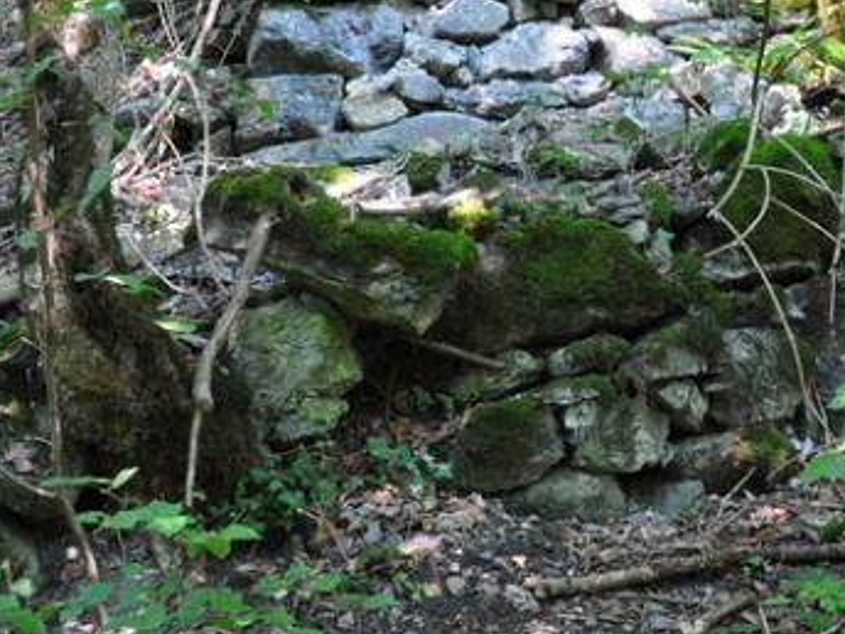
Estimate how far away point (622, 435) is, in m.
4.129
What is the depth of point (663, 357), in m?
4.293
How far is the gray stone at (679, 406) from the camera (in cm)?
427.3
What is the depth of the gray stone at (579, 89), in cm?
586.7
